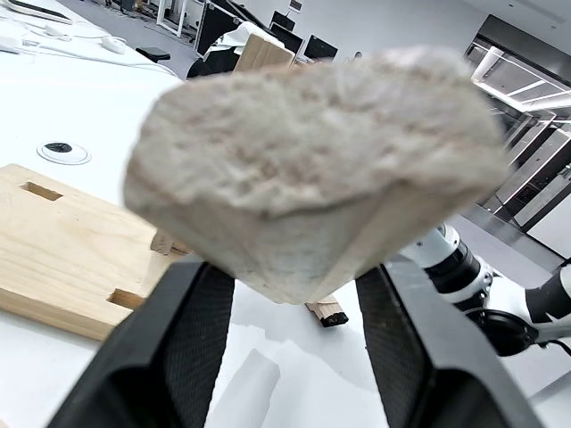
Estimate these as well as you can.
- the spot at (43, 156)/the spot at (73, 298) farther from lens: the spot at (43, 156)
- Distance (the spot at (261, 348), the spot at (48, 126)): 438 millimeters
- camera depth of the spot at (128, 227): 282 millimeters
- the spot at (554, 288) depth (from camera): 271 millimeters
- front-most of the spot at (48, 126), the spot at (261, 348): the spot at (261, 348)
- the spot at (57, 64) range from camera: 558 millimeters
